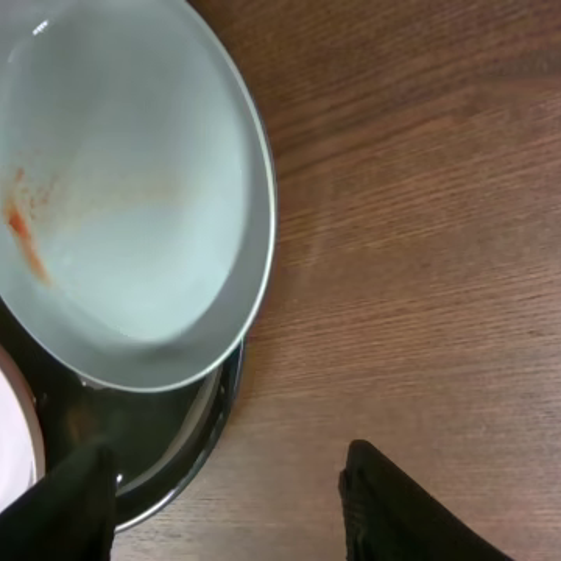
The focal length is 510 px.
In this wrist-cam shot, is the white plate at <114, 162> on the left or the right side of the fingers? left
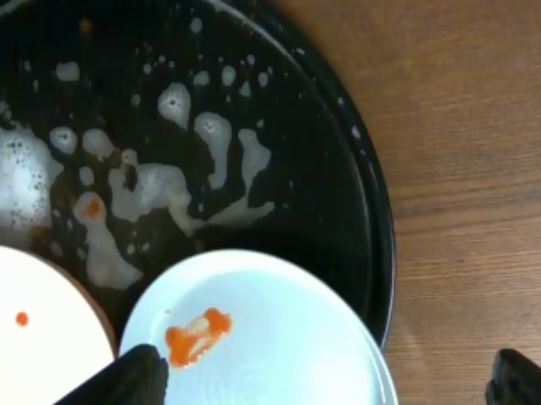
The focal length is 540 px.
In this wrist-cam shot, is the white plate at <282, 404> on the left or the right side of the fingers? left
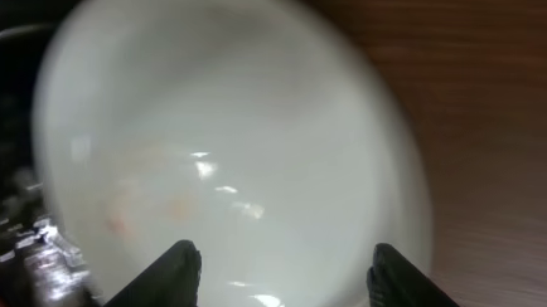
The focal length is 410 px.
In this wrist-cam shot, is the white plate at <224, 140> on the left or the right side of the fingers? left
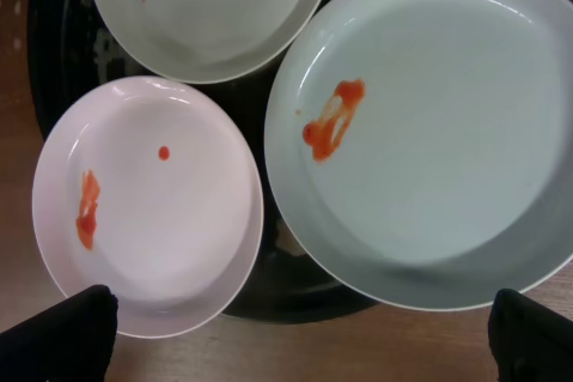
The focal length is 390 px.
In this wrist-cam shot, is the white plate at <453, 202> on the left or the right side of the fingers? right
